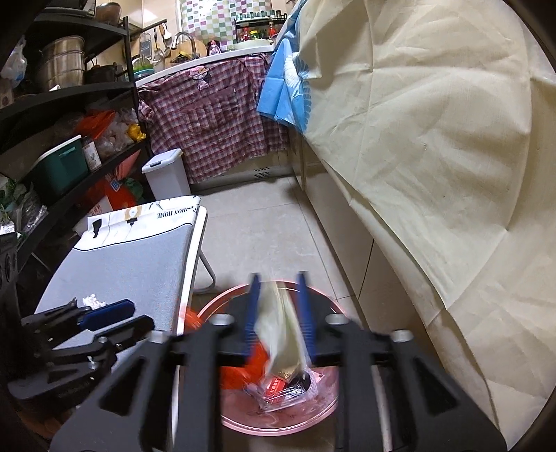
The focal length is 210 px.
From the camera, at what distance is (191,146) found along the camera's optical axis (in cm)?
108.4

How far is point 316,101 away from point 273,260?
1.894 feet

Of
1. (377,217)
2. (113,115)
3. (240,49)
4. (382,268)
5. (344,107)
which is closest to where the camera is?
(377,217)

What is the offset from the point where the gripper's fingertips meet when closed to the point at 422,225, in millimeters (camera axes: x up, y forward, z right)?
(38, 12, 113)

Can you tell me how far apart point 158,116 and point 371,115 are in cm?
119.0

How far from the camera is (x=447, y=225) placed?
0.379ft

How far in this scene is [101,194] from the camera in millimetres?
693

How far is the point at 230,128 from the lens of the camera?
3.520ft

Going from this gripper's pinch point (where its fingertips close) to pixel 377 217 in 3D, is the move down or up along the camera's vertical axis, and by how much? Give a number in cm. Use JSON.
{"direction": "up", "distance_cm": 4.8}

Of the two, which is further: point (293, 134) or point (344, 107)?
point (293, 134)

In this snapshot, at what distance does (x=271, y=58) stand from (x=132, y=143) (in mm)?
897

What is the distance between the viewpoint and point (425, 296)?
5.17 inches

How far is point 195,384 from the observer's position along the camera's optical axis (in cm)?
4.4

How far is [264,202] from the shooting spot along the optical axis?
113.0 cm

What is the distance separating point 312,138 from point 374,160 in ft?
0.691

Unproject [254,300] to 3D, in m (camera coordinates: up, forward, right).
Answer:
(-0.033, 0.094, -0.011)

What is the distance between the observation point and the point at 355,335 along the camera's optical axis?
0.219ft

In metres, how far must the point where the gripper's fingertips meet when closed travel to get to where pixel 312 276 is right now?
0.600

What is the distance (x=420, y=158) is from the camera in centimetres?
13.6

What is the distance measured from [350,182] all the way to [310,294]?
21.1 centimetres

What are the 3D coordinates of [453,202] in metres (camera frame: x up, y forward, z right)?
(0.017, 0.108, 0.119)

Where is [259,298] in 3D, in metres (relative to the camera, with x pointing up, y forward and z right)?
(-0.033, 0.096, -0.009)

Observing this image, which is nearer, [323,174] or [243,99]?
[323,174]

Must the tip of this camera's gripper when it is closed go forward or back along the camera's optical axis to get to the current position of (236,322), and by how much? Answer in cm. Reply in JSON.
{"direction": "back", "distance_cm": 5.2}

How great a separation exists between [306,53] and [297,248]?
0.664 meters

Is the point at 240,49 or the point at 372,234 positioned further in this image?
the point at 240,49

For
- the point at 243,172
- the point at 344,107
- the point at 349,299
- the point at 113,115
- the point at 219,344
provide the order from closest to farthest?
the point at 219,344, the point at 344,107, the point at 349,299, the point at 113,115, the point at 243,172
